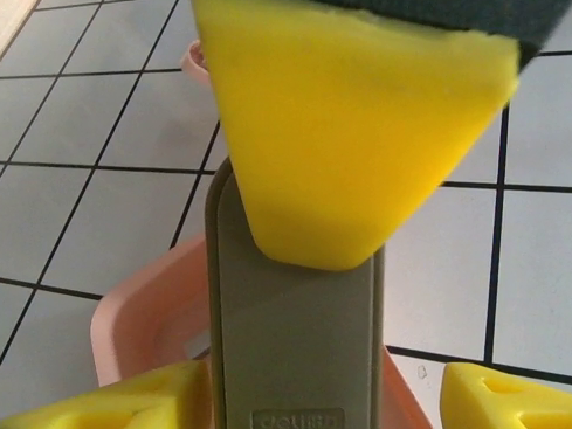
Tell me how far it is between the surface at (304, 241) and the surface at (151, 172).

31 centimeters

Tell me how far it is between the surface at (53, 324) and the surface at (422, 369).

24 centimeters

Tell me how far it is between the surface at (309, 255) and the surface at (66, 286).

31 centimeters

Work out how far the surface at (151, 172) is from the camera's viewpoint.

35 centimeters

